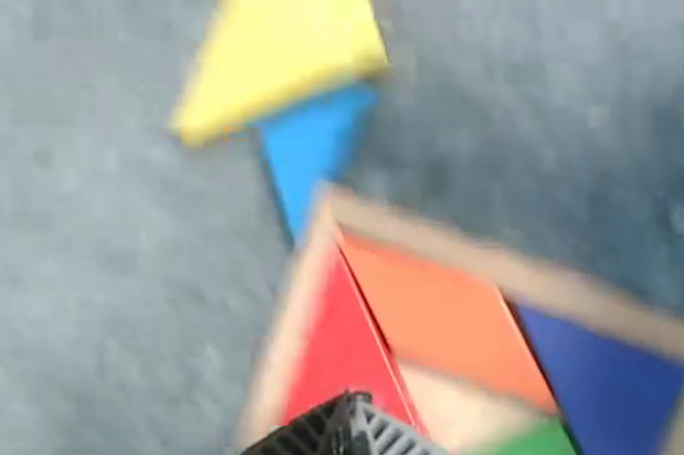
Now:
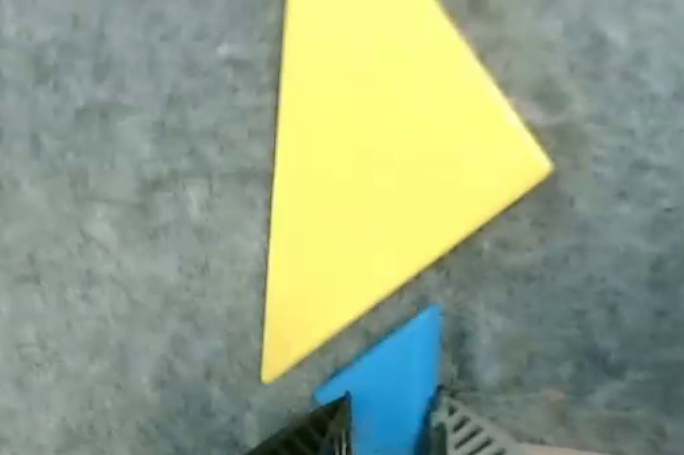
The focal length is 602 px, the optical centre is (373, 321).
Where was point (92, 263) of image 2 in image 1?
[117, 47]
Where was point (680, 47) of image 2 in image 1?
out of view
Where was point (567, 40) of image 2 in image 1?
out of view
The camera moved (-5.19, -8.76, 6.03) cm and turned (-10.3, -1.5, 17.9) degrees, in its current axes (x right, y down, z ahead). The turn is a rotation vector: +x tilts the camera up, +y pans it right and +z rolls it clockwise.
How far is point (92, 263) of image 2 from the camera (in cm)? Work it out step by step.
In image 1: (117, 47)
Lens distortion: small
Corrected for the turn = (117, 47) rotated by (10.3, 1.5, -17.9) degrees = (18, 12)
Parallax in y = 12 - 263 = -251 px
Pixels from centre = 12 - 321 = -309 px
Depth = (focal length × move down - pixels from centre × move ahead) / parallax = (602 × (-8.76) - (-309) × 6.03) / (-251) = (-5273.52 - (-1863.27)) / (-251) = -3410.25 / (-251) = 13.6 cm
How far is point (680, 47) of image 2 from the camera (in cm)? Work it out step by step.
In image 1: out of view, so can't triangulate
Depth by eye ≈ 9.8 cm
